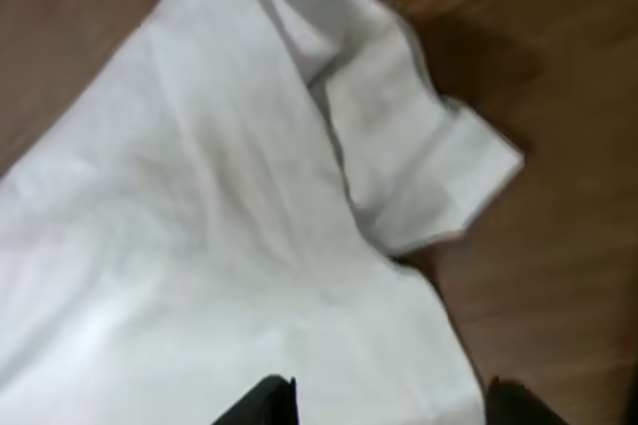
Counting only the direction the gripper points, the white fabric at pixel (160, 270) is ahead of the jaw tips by 12 cm.
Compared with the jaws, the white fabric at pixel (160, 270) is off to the left.
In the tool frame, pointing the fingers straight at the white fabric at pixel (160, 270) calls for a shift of 10 cm to the left and 5 cm down.
